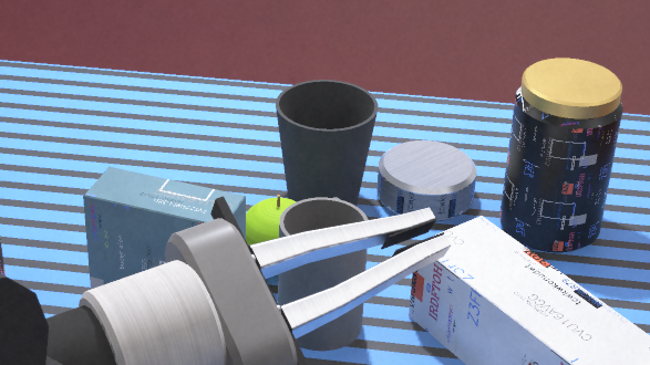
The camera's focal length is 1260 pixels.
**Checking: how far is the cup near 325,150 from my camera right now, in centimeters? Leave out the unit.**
103.4

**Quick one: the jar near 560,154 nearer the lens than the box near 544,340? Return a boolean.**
false

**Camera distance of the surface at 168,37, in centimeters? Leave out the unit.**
277.4

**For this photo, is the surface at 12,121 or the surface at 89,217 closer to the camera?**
surface at 89,217

